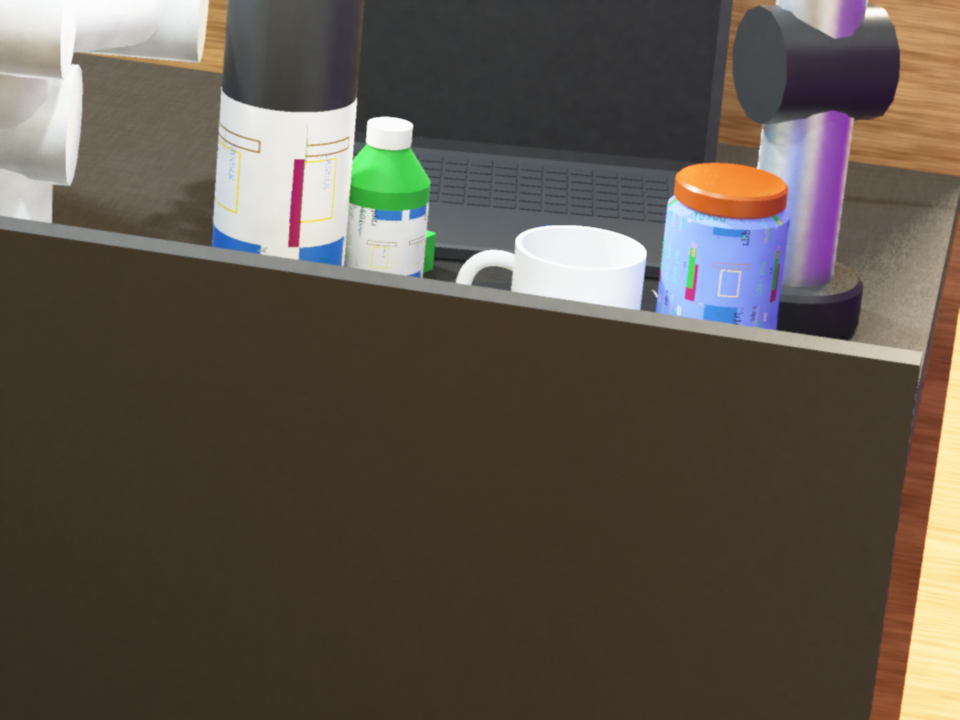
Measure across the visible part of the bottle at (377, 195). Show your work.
Real span ≈ 5.3 cm
Edge pixels: (349, 193), (428, 199)
Apparent span = sqrt((428 - 349)^2 + (199 - 193)^2) = 79 px
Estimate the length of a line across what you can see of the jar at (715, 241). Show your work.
Real span ≈ 7.7 cm
Edge pixels: (664, 235), (785, 251)
Apparent span = sqrt((785 - 664)^2 + (251 - 235)^2) = 122 px
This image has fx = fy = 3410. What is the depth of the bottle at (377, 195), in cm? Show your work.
Depth = focal length * real span / apparent span = 3410 * 5.3 / 79 = 228.8 cm
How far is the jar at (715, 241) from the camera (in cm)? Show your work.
Depth = focal length * real span / apparent span = 3410 * 7.7 / 122 = 215.2 cm
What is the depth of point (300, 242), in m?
2.212
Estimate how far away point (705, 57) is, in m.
2.589
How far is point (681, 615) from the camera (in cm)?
175.9
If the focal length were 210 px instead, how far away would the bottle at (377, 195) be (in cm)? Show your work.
Depth = focal length * real span / apparent span = 210 * 5.3 / 79 = 14.1 cm
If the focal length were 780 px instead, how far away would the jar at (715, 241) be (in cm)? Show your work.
Depth = focal length * real span / apparent span = 780 * 7.7 / 122 = 49.2 cm
